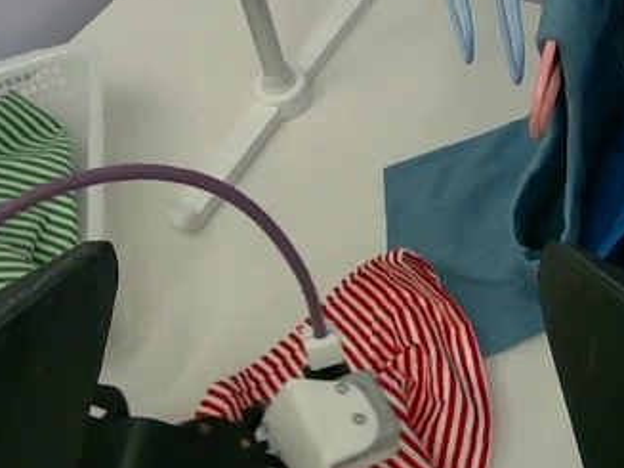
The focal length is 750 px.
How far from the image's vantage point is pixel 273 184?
28.40 inches

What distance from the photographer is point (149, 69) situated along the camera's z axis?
0.861 m

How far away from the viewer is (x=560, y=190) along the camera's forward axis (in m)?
0.430

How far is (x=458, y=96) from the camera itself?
28.83 inches

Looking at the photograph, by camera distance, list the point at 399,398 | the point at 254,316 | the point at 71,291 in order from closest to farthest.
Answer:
1. the point at 71,291
2. the point at 399,398
3. the point at 254,316

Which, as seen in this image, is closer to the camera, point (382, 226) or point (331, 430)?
point (331, 430)

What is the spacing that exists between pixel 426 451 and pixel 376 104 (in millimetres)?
360

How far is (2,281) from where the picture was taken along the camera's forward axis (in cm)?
62.4

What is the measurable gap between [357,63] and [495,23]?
154 mm

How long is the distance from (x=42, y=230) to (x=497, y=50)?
1.582 ft

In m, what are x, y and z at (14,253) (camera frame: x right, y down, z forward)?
(-0.253, 0.015, 0.645)

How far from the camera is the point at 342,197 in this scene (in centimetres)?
69.4

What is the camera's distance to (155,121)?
80.9cm

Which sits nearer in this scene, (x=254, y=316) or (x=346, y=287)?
(x=346, y=287)

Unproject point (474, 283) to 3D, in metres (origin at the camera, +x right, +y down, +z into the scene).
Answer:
(0.131, 0.039, 0.607)

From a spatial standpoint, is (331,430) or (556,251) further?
(331,430)

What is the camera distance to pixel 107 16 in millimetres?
941

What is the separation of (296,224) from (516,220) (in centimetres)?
28.0

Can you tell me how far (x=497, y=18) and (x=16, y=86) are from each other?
0.510m

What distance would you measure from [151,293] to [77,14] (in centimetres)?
48.6

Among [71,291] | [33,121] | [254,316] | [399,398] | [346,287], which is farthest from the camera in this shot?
[33,121]

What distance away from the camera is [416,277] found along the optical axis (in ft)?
1.904

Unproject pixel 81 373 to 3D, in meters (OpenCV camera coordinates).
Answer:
(-0.040, 0.024, 0.133)
